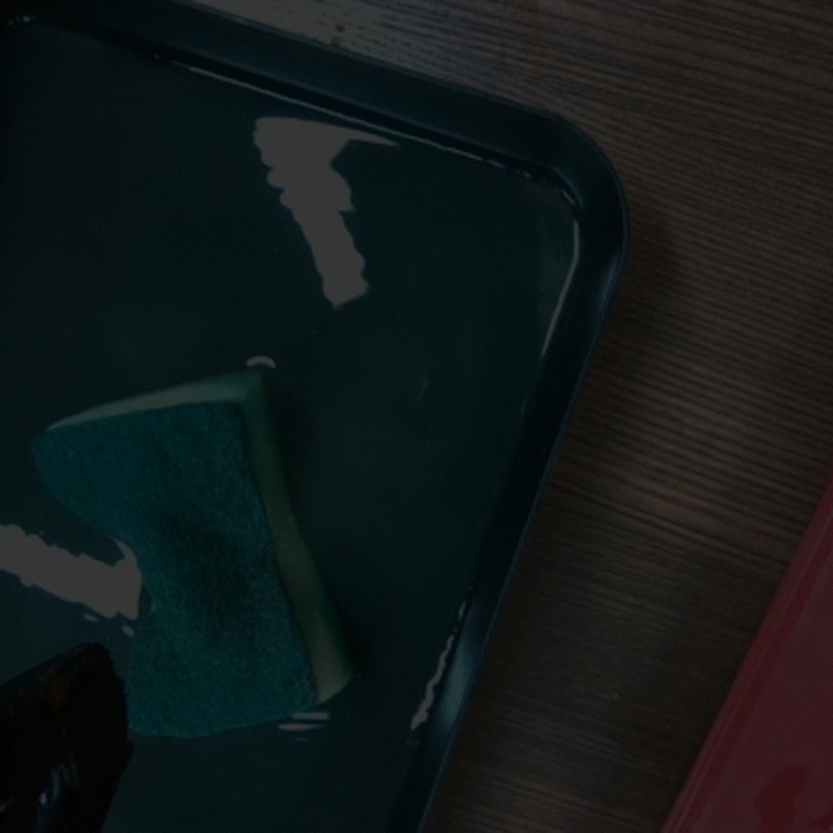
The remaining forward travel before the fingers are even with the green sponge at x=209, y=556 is 86 millimeters.
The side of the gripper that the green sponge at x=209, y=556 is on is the left.
